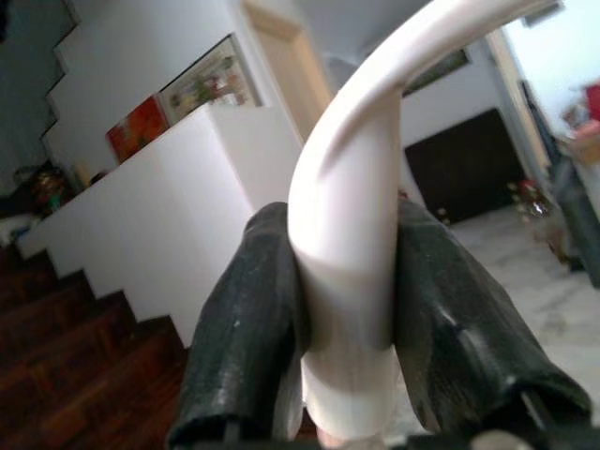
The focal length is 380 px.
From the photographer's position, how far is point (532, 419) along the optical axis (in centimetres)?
7.2

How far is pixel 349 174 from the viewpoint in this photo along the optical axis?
65mm

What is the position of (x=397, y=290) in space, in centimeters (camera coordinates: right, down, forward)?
(1.8, 1.3, 7.2)

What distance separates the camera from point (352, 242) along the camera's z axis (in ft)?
0.218

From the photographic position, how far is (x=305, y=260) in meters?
0.072

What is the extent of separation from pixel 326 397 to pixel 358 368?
0.013m

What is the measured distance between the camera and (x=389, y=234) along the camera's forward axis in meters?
0.068

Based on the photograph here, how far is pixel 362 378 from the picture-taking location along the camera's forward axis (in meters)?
0.081

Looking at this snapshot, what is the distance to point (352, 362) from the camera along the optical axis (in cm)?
8.0

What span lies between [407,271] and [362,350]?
0.85 inches

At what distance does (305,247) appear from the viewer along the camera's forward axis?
71 millimetres

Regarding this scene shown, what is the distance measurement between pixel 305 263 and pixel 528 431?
53mm

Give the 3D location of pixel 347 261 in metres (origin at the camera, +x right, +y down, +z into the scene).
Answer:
(0.008, 0.007, 0.067)

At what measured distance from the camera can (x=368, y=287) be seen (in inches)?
2.74

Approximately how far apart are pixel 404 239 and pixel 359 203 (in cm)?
1.3

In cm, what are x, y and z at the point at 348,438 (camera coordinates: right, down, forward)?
(1.1, 5.3, 9.1)
